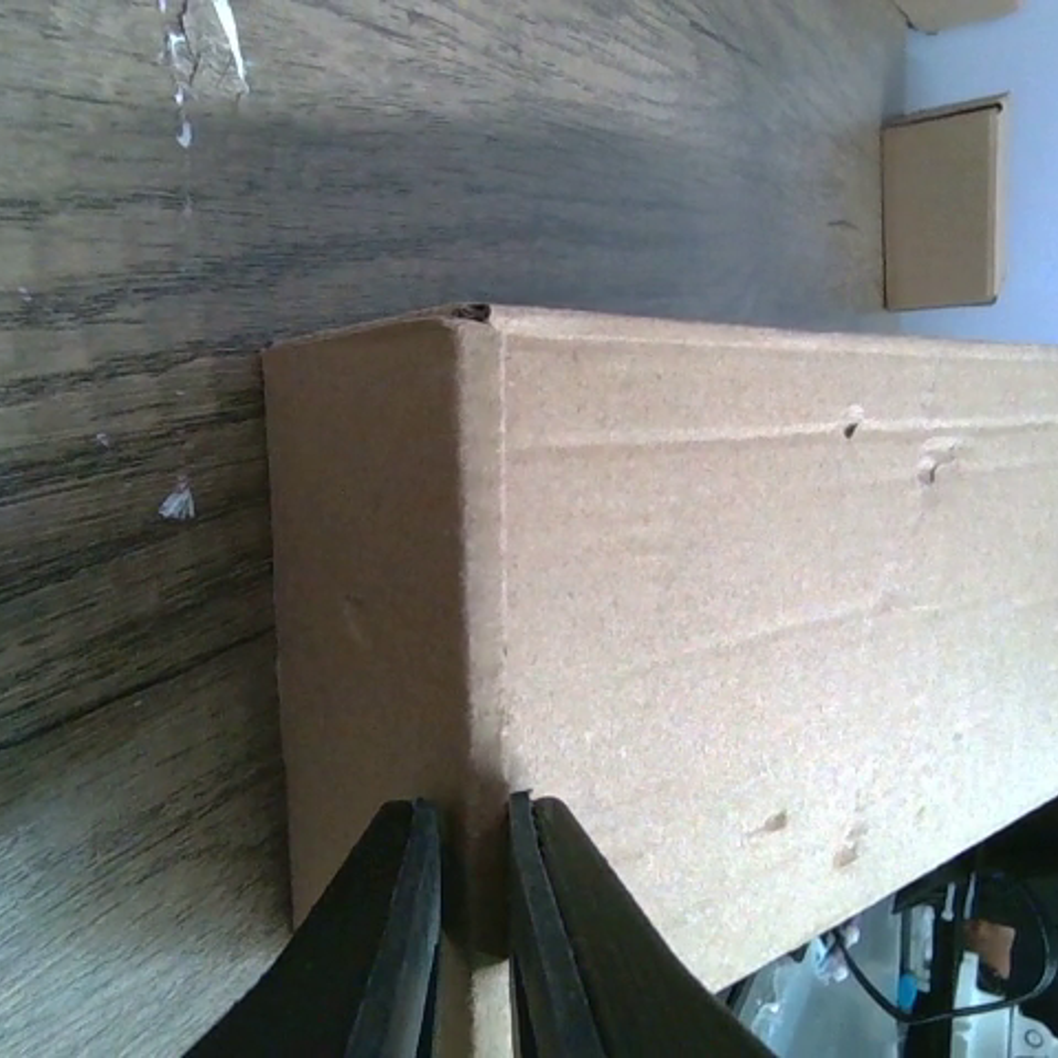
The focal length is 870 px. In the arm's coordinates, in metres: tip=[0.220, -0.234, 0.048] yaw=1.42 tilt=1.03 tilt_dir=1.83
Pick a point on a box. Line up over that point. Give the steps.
Box: pixel (763, 596)
Going straight down, the gripper lands at: (472, 851)
Offset right in the picture ≈ 0.045 m
Offset up in the picture ≈ 0.024 m
Picture right, in the arm's axes = (cos(yaw), sin(yaw)) = (cos(1.42), sin(1.42)) = (0.150, 0.989)
Picture up, in the arm's axes = (-sin(yaw), cos(yaw)) = (-0.989, 0.150)
Move = offset right × picture right + offset up × picture up = 0.045 × (0.150, 0.989) + 0.024 × (-0.989, 0.150) = (-0.017, 0.048) m
New position = tip + move = (0.220, -0.234) + (-0.017, 0.048) = (0.203, -0.186) m
Distance to move = √((-0.017)² + 0.048²) = 0.051 m
Lined up to begin with (within 0.02 m)? 0.051 ≥ 0.02, so no
